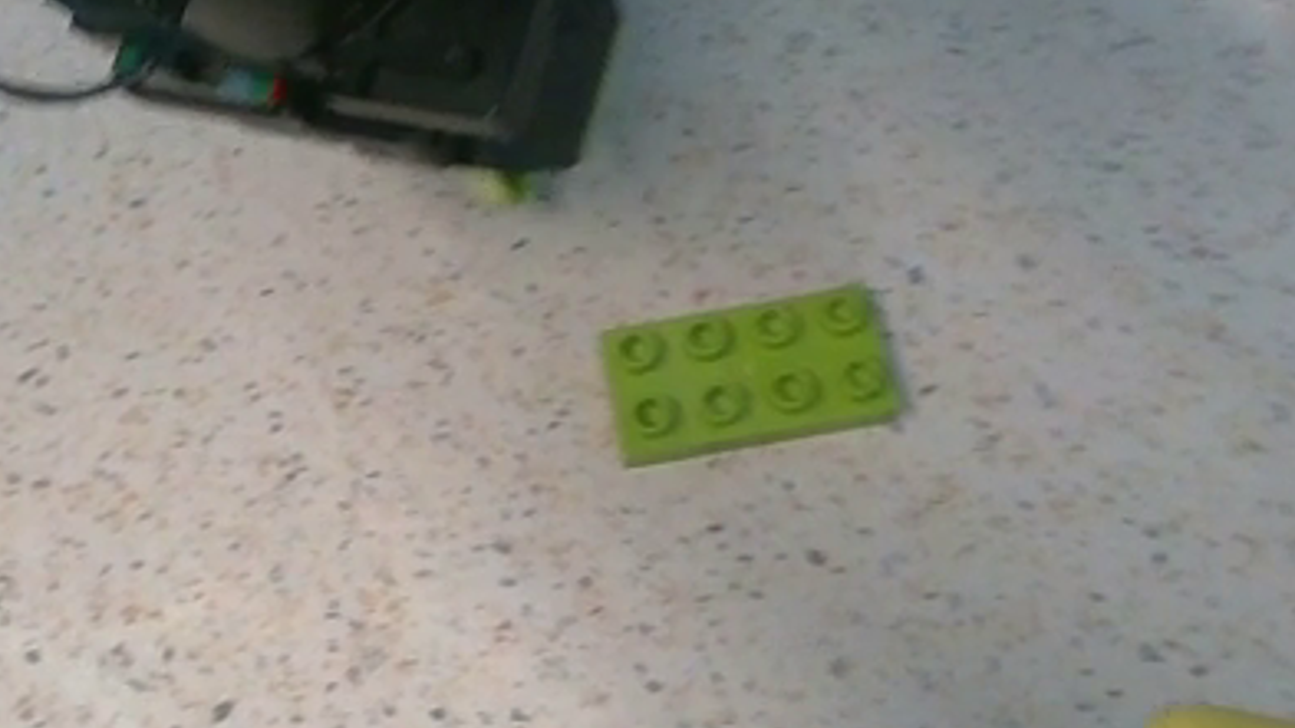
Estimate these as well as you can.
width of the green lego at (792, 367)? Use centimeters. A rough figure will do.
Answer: 3 cm
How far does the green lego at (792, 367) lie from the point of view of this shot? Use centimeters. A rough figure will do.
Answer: 30 cm
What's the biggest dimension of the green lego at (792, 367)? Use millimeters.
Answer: 63 mm
